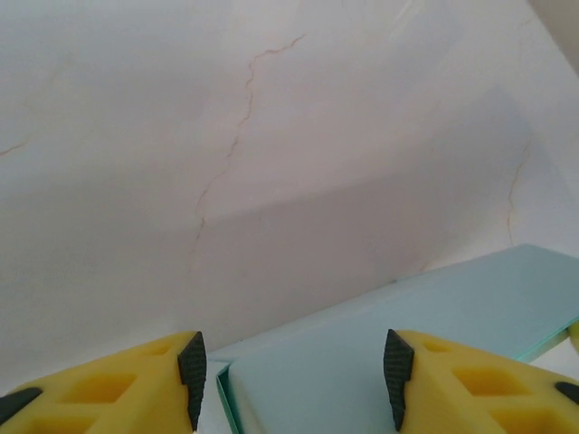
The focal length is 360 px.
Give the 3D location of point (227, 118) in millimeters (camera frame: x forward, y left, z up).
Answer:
(251, 44, 69)

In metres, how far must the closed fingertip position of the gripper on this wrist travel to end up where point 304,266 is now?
0.139

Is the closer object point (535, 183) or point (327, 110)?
point (327, 110)

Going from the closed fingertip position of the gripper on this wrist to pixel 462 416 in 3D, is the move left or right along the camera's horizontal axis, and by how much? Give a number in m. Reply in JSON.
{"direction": "right", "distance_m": 0.025}

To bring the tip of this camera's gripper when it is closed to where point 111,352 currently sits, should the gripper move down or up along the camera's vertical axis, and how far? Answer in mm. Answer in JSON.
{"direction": "down", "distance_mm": 33}

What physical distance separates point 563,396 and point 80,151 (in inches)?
9.20

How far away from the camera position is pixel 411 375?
7.6cm

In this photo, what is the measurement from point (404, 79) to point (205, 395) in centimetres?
31.5

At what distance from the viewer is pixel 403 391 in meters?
0.080

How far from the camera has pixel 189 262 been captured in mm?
206

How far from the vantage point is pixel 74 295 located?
0.180 meters

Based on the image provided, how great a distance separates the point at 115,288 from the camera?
18.8 cm

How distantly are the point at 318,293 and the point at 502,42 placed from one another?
0.419m

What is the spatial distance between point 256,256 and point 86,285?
0.094 metres

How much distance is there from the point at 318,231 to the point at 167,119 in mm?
125

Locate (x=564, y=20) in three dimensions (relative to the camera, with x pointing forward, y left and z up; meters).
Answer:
(0.528, -0.409, 0.293)

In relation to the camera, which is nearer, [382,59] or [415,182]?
[415,182]

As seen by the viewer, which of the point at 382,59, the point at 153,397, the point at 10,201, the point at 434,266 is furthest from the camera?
the point at 382,59

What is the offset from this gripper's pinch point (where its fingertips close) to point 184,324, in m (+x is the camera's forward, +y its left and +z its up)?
(0.100, 0.059, -0.024)

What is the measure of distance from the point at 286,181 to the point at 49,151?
0.144m

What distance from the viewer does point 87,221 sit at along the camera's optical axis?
194mm

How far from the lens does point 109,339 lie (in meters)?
0.179

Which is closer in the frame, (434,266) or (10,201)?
(10,201)

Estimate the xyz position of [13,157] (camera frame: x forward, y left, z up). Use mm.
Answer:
(192, 151, 32)

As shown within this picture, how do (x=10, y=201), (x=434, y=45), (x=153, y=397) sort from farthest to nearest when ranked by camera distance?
(x=434, y=45) > (x=10, y=201) > (x=153, y=397)

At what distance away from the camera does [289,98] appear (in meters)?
0.279

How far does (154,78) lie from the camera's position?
0.242 m
